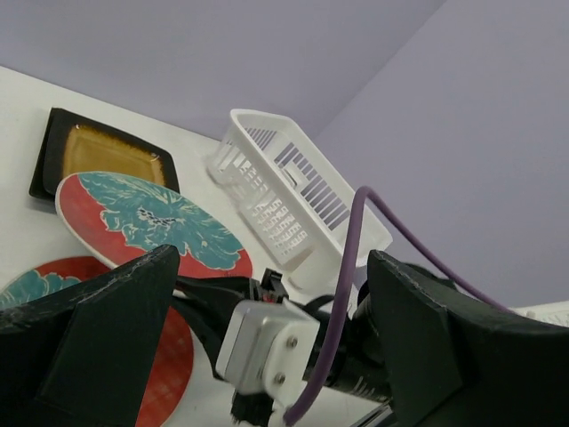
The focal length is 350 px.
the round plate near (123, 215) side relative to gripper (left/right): left
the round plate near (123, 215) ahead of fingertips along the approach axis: 15 centimeters
